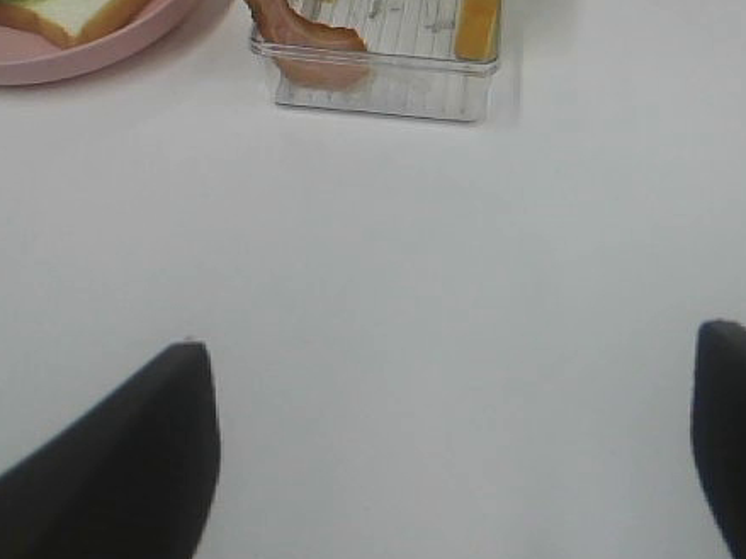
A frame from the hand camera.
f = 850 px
the bread at (85, 12) sideways distance from gripper = left by 192 mm
the bread at (85, 12) distance along gripper axis = 383 mm
